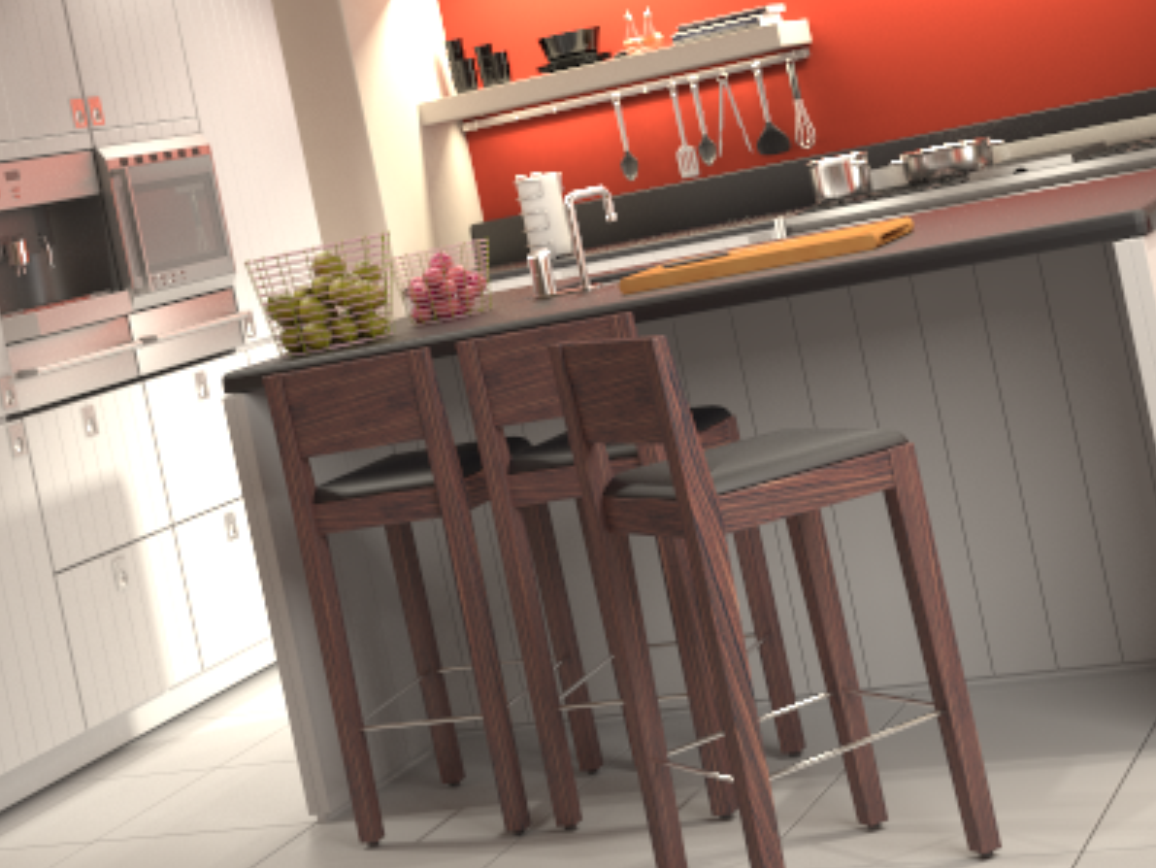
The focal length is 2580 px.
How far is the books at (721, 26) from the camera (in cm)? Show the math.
Edges: (672, 35), (785, 11)
True span ≈ 40.1 cm
Span in pixels = √((785 - 672)² + (35 - 11)²) = 116 px
Depth = focal length × true span / span in pixels = 2580 × 40.1 / 116 = 891.9 cm
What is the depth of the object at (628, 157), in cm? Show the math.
Edges: (669, 79), (693, 179)
True span ≈ 36.9 cm
Span in pixels = √((693 - 669)² + (179 - 79)²) = 103 px
Depth = focal length × true span / span in pixels = 2580 × 36.9 / 103 = 924.3 cm
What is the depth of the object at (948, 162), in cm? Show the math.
Edges: (902, 170), (994, 152)
True span ≈ 31.0 cm
Span in pixels = √((994 - 902)² + (170 - 152)²) = 94 px
Depth = focal length × true span / span in pixels = 2580 × 31.0 / 94 = 850.9 cm
